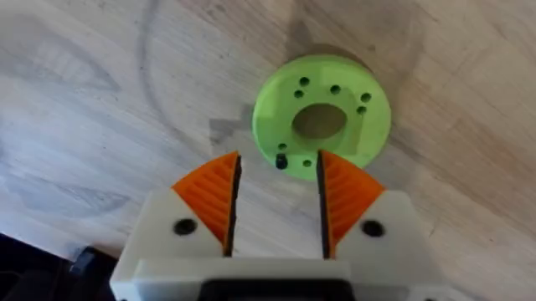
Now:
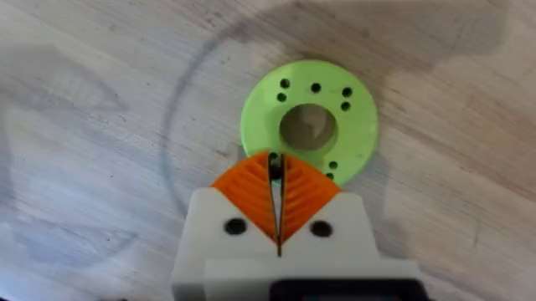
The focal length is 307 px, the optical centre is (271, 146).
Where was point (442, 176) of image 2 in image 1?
[416, 182]
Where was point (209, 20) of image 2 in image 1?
[210, 12]
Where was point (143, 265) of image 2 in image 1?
[135, 222]
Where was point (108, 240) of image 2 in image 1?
[101, 199]
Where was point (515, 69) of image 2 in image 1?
[507, 101]
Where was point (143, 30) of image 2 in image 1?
[137, 13]
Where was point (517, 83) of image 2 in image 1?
[505, 113]
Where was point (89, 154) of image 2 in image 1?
[80, 125]
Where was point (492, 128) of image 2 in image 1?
[470, 148]
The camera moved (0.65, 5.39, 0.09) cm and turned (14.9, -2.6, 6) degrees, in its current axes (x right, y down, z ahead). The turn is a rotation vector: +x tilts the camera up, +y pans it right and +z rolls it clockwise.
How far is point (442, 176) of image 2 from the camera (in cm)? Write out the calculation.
Same point in image 1: (416, 182)
Lens distortion: small
With the camera's turn undone = (416, 182) rotated by (-14.9, 2.6, -6) degrees = (451, 251)
Parallax in y = 251 − 176 = 75 px
Pixels from centre = 251 − 146 = 105 px
Depth = (focal length × move down − pixels from centre × move ahead) ÷ parallax = (307 × 5.39 − 105 × 0.09) ÷ 75 = (1654.73 − 9.45) ÷ 75 = 1645.28 ÷ 75 = 21.9 cm
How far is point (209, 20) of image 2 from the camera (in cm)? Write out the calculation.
Same point in image 1: (210, 12)
Lens distortion: small
With the camera's turn undone = (210, 12) rotated by (-14.9, 2.6, -6) degrees = (220, 105)
Parallax in y = 105 − 20 = 85 px
Pixels from centre = 105 − 146 = -41 px
Depth = (focal length × move down − pixels from centre × move ahead) ÷ parallax = (307 × 5.39 − (-41) × 0.09) ÷ 85 = (1654.73 − (-3.69)) ÷ 85 = 1658.42 ÷ 85 = 19.5 cm
